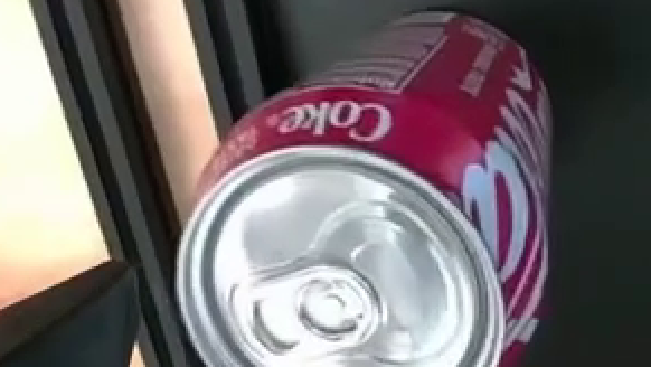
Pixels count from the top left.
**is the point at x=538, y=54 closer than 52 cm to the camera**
yes

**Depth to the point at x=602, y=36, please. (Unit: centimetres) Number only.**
20

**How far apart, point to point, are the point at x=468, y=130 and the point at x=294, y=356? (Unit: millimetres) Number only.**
45

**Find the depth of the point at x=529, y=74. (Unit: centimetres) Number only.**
18

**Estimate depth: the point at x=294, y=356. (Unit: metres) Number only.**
0.12

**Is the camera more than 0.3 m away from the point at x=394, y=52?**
no

